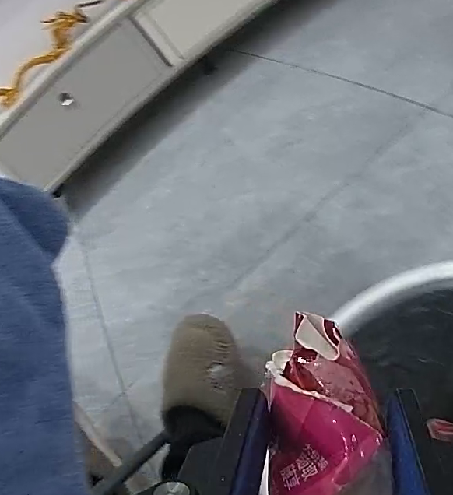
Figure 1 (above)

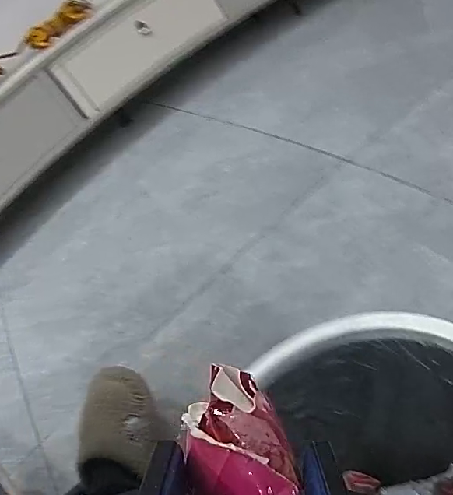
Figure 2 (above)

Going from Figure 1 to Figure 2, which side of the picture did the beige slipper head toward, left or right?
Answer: Left
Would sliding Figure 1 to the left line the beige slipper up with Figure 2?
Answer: Yes
